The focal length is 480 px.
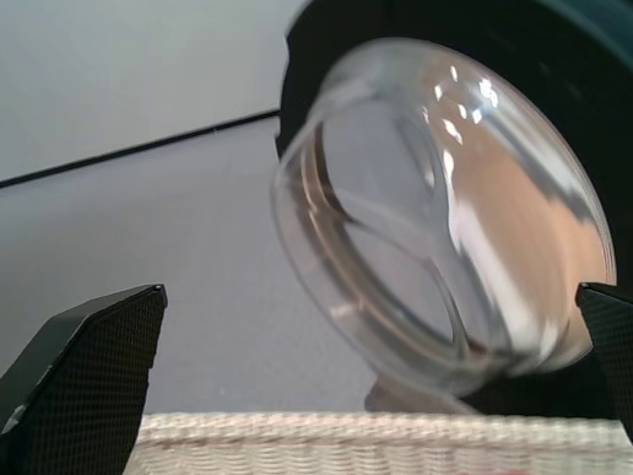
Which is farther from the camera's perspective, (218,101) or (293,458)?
(218,101)

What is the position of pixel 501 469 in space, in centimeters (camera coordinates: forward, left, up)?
(29.2, -11.6, -14.6)

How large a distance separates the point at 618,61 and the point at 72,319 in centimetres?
24.6

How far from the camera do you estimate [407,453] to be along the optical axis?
0.973 feet

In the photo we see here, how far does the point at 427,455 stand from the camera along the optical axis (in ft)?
0.971

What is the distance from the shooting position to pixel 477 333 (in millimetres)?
341

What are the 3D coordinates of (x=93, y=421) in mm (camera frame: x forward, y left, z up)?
(73, 34, -29)

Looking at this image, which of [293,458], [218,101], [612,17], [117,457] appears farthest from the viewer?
[218,101]

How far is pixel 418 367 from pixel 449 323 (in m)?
0.051

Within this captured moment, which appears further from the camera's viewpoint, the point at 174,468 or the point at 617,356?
the point at 174,468

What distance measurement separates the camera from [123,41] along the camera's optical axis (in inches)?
64.57

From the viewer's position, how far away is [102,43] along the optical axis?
164.2cm

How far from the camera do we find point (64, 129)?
180.8 centimetres

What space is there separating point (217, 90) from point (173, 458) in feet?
5.291

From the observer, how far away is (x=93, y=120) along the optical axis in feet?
5.891

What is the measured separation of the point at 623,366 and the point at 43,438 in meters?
0.096

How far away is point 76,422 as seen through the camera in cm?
6.9
